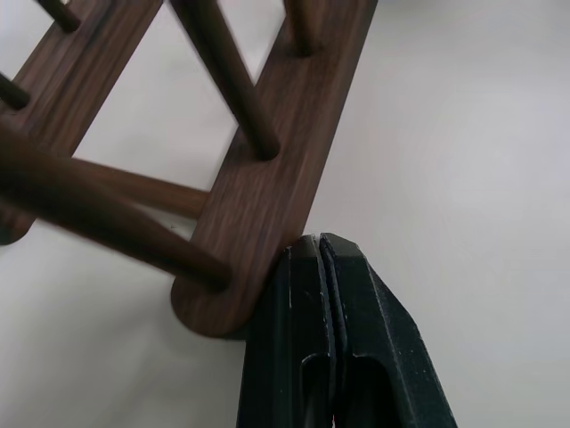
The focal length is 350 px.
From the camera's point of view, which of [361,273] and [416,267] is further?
[416,267]

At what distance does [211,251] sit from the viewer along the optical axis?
87 mm

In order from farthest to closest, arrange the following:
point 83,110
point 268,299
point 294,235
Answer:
point 83,110
point 294,235
point 268,299

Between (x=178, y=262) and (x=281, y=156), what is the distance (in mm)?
43

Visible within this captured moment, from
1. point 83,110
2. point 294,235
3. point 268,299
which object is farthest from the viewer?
point 83,110

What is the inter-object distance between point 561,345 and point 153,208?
0.11m

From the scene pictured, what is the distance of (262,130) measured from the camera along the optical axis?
0.09m

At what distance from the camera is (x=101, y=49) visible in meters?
0.15

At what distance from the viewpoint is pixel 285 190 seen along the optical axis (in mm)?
90

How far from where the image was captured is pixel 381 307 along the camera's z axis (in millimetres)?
65

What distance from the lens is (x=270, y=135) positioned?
0.09m

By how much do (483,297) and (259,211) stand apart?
6.4 centimetres

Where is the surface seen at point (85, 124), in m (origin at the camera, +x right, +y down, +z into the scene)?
(-0.082, -0.039, 0.144)

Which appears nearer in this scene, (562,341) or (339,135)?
(562,341)

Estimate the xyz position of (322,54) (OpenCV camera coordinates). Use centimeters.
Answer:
(1.2, -5.0, 10.5)

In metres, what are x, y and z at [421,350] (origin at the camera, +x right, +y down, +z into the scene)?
(0.024, 0.023, 0.060)

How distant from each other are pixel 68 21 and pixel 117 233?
0.14 meters

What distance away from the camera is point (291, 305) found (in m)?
0.07

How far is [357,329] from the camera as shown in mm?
60

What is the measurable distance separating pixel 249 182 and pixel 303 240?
2.1 cm

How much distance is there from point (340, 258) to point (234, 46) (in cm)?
4.7

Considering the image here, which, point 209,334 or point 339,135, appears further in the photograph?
point 339,135

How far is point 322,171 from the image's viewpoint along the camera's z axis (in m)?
0.11
